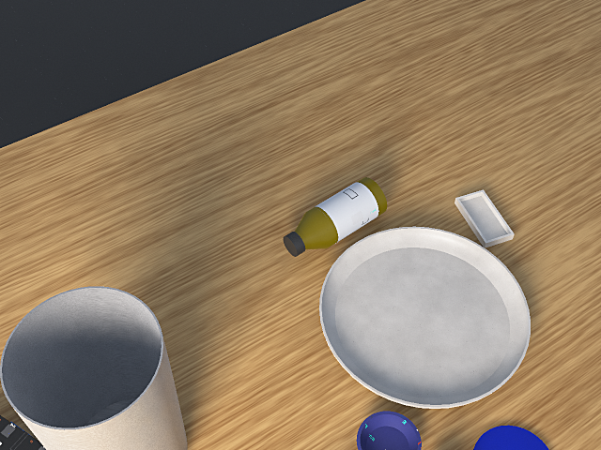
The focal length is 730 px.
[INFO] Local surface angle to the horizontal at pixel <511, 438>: 0 degrees
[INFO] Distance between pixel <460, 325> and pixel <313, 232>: 8.4 inches
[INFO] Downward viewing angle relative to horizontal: 52 degrees
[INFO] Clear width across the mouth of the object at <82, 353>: 5.2 inches
